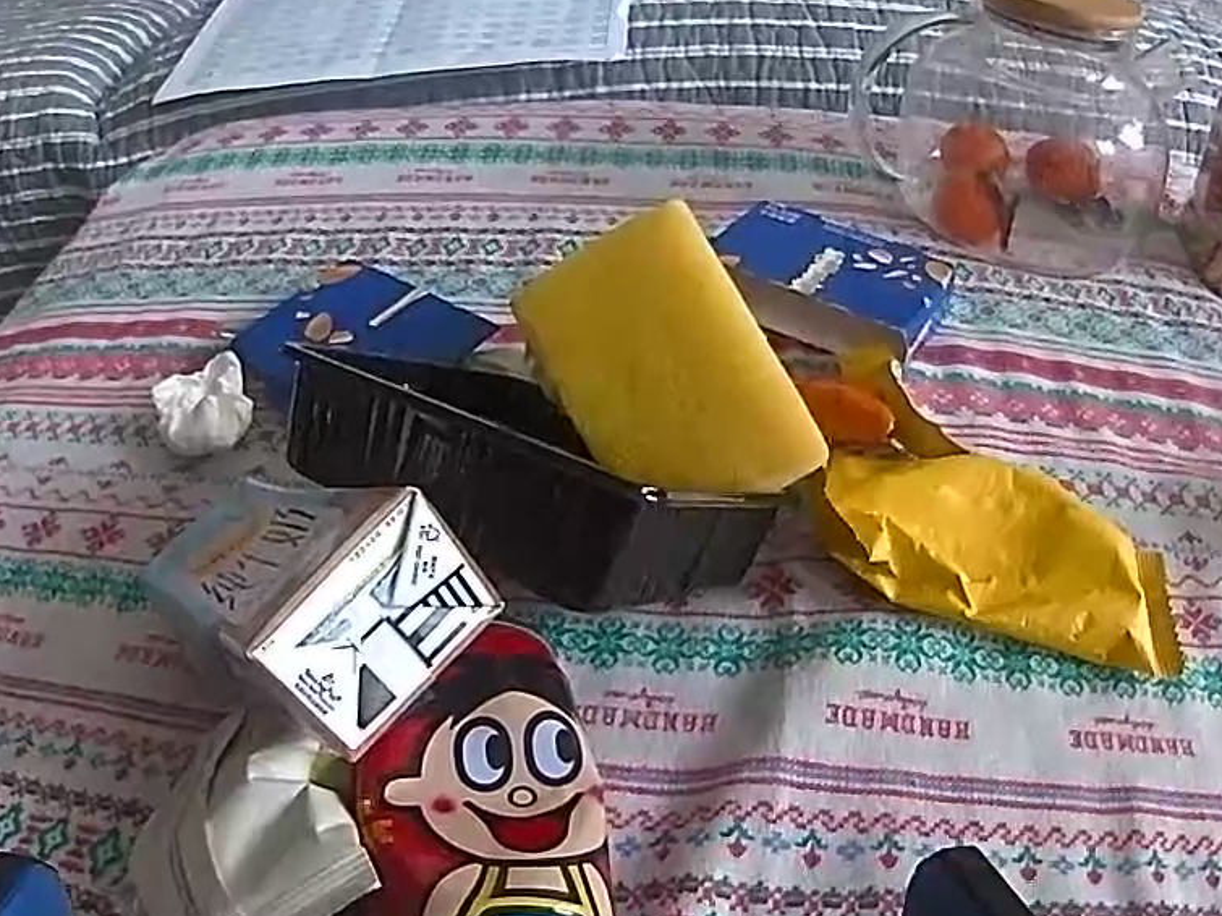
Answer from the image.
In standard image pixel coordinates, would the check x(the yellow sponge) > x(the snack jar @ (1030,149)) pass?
no
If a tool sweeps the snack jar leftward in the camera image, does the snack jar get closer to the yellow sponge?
yes
